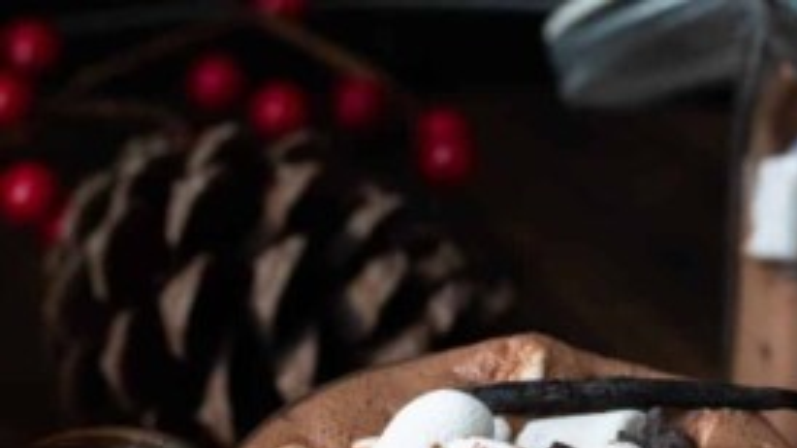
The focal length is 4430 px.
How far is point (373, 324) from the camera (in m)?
0.76
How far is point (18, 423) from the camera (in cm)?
78.5
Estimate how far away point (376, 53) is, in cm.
88.1
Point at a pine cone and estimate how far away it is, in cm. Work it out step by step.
Position in the image: (242, 283)
Endpoints: (45, 301), (504, 283)
Size in pixels = sqrt((504 - 45)^2 + (301 - 283)^2) = 459 px
True size ≈ 8.0 cm
Depth = focal length * true size / size in pixels = 4430 * 8.0 / 459 = 77.2 cm
